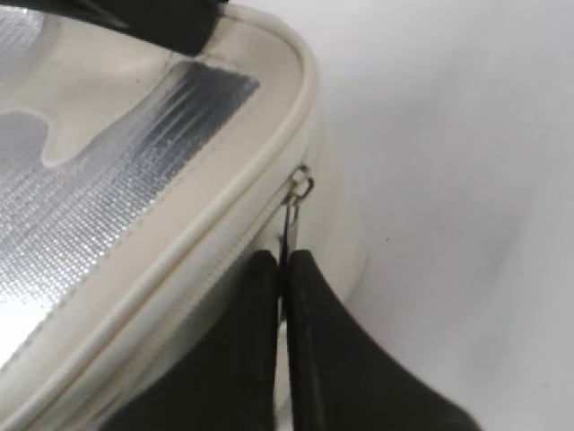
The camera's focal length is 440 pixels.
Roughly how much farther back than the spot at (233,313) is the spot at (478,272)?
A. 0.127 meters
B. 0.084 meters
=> B
